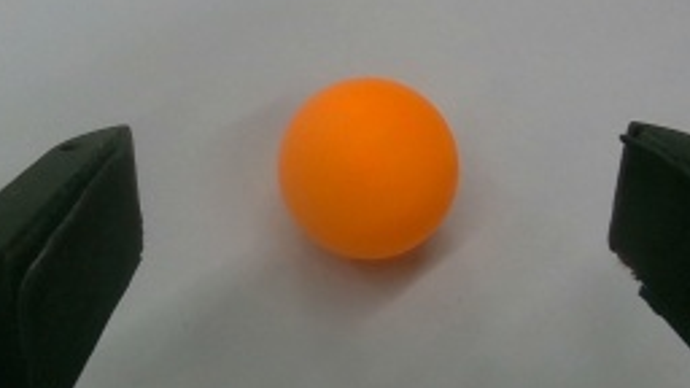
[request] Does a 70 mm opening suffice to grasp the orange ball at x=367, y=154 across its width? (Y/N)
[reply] Y
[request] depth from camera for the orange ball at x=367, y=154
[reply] ~117 mm
